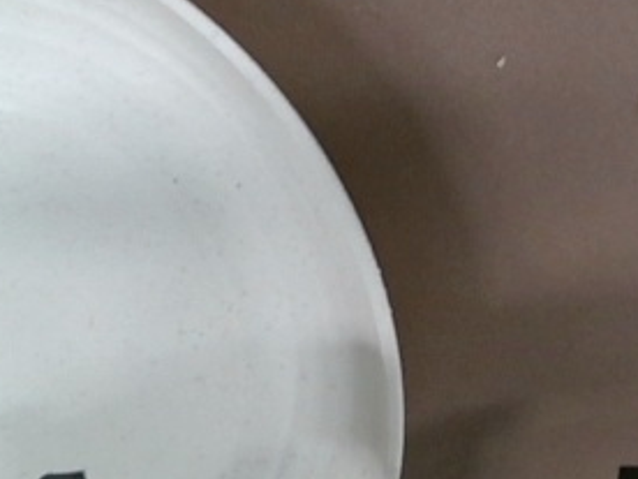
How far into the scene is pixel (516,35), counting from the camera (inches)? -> Pixel (516,35) sits about 6.8 in away.
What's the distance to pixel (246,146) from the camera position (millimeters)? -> Around 186 mm.
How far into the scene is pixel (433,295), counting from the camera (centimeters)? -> 19.3 cm, roughly.
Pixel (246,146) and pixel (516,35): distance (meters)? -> My estimate is 0.059 m.
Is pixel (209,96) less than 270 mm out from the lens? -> Yes.
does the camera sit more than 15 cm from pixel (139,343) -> Yes.
